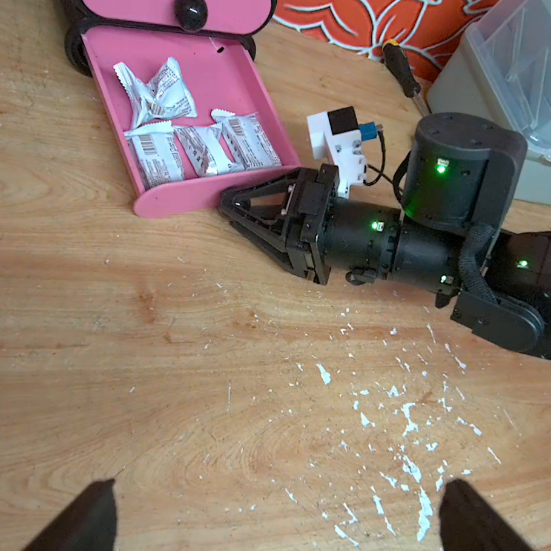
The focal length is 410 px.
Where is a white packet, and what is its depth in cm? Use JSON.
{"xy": [160, 99], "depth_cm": 38.9}
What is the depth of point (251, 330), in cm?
35.6
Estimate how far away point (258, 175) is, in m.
0.380
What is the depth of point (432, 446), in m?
0.382
